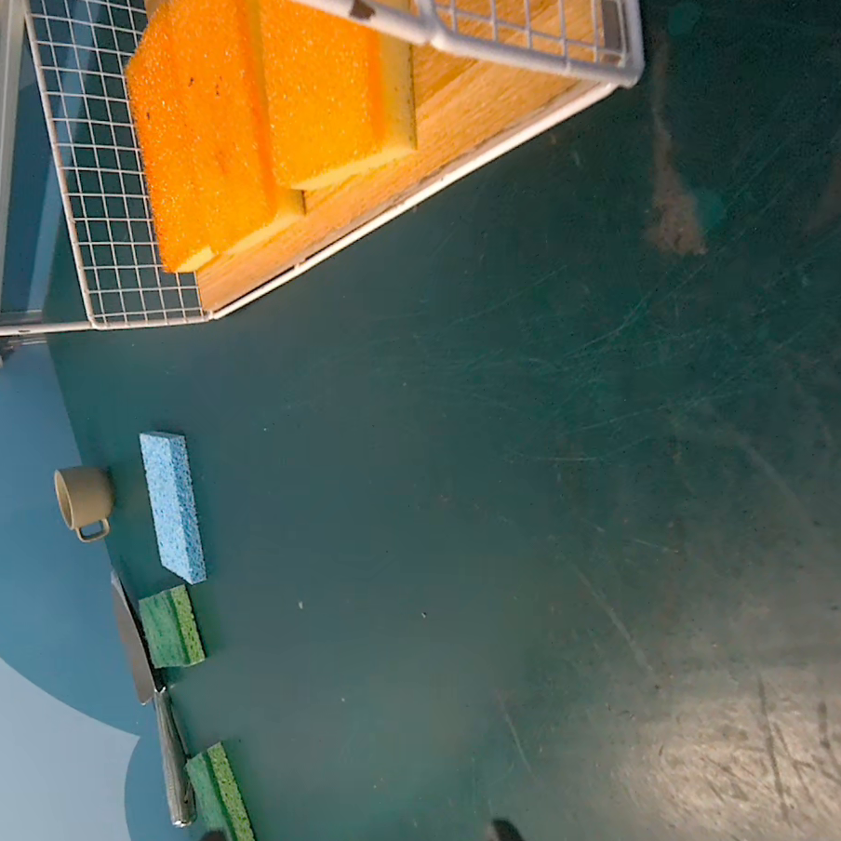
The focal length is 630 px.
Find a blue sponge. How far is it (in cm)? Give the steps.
Pixel: (163, 447)
Edges: (161, 433), (184, 580)
Size in pixels = sqrt((184 - 161)^2 + (580 - 433)^2) = 149 px
Actual size: about 12.0 cm
Distance = focal length * actual size / size in pixels = 630 * 12.0 / 149 = 50.7 cm
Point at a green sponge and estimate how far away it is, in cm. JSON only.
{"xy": [212, 773], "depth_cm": 61.0}
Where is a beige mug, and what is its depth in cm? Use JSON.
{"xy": [82, 487], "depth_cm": 72.2}
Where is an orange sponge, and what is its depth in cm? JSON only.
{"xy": [336, 68], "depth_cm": 23.1}
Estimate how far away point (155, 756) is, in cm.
87.2
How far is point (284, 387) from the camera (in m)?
0.37
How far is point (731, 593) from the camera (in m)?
0.19
